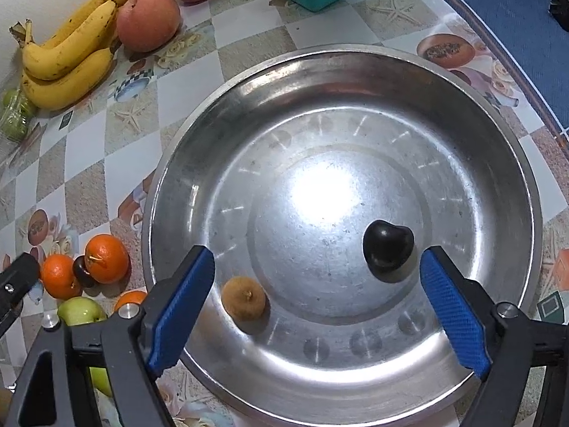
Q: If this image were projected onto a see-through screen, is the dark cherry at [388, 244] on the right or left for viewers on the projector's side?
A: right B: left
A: A
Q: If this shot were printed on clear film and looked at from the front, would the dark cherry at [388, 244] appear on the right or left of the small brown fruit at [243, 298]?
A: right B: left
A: A
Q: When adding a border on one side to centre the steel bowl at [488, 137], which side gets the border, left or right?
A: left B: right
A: B
